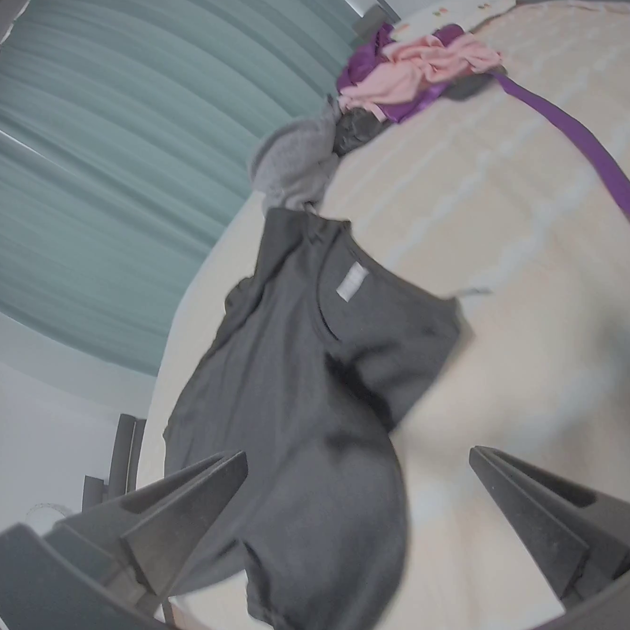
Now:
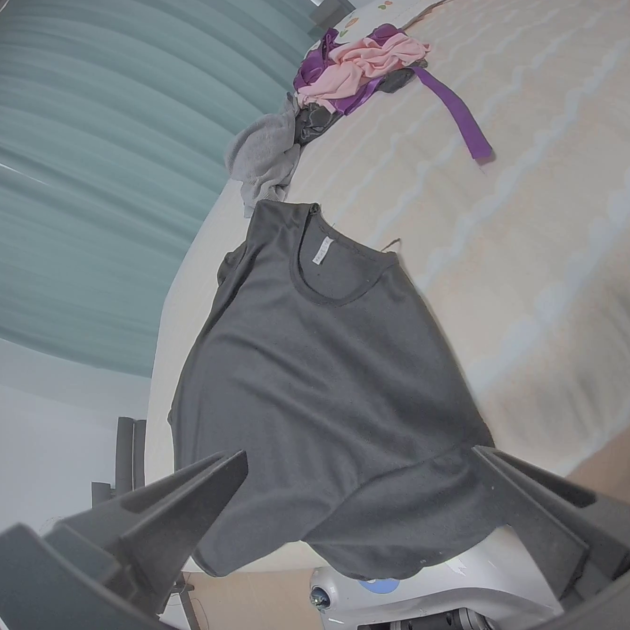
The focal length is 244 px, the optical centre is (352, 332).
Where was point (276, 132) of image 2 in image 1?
[311, 137]
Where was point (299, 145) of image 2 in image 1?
[337, 155]
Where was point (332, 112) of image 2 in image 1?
[381, 119]
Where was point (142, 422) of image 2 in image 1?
[142, 423]
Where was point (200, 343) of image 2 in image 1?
[198, 378]
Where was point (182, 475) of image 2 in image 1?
on the gripper
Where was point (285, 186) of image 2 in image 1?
[316, 202]
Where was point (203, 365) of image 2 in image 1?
[198, 409]
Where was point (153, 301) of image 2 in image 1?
[166, 302]
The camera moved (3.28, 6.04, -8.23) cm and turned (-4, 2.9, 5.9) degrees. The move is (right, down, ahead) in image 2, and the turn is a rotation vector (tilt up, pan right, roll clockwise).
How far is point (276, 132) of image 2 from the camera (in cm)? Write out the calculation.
Match in image 1: (311, 137)
Lens distortion: too large to triangulate
Depth ≈ 37.8 cm
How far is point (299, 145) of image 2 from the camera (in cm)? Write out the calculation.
Match in image 1: (337, 155)
Lens distortion: too large to triangulate
Depth ≈ 42.9 cm
